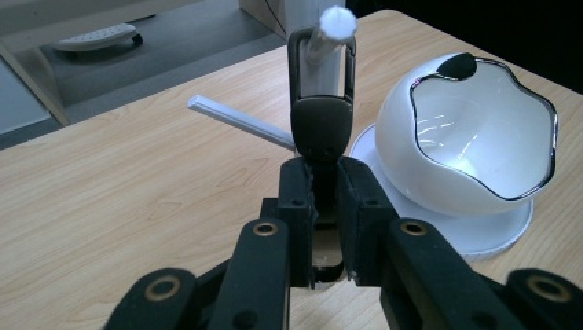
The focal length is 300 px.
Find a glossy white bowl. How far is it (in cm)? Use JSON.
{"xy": [475, 138], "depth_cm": 28.2}
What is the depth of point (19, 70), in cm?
105.8
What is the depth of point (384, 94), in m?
0.390
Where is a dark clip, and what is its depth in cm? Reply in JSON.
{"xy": [321, 103], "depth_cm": 9.2}
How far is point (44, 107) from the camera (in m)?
1.169
